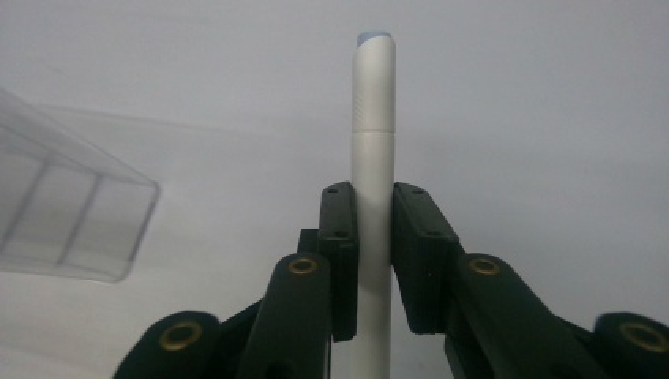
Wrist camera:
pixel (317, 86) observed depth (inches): 8.5
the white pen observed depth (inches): 3.2
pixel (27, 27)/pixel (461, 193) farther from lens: pixel (27, 27)
